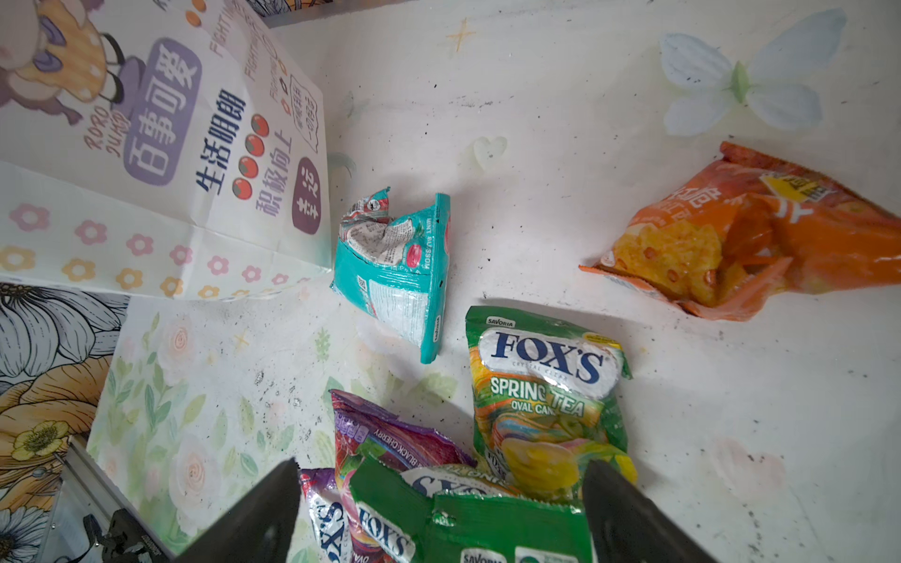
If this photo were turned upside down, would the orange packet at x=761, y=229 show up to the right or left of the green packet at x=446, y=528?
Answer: left
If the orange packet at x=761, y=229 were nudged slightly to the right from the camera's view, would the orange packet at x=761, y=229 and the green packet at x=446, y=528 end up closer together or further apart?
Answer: further apart
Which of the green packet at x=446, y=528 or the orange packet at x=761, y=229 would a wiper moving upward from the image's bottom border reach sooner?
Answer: the green packet
